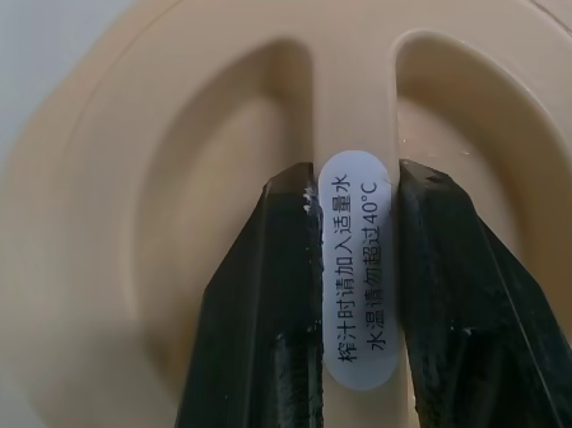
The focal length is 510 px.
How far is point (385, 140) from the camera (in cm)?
9.3
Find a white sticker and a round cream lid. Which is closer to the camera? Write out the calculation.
White sticker: at (361, 356), depth ~ 8.1 cm
Round cream lid: at (389, 40), depth ~ 10.3 cm
Comparison: 8.1 < 10.3
Closer to the camera: white sticker
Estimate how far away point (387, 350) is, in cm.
8.1
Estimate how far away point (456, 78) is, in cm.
10.8
